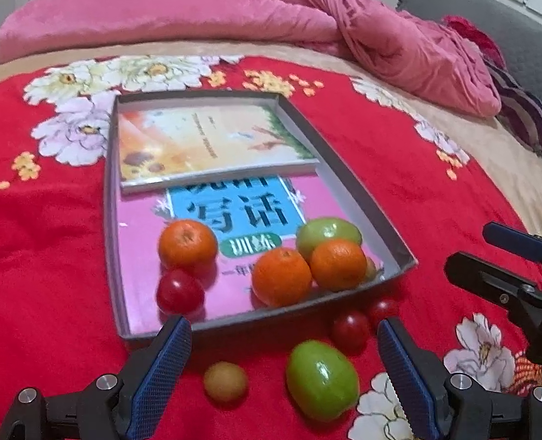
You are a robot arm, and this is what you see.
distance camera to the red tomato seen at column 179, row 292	17.1 centimetres
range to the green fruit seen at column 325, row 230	22.5 centimetres
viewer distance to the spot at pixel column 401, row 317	22.7 centimetres
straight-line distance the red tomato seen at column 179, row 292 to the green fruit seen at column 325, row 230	11.5 centimetres
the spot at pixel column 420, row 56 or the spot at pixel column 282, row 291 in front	The spot at pixel column 282, row 291
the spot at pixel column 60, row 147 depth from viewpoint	26.1 centimetres
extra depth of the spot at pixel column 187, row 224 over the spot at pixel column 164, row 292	3.1 centimetres
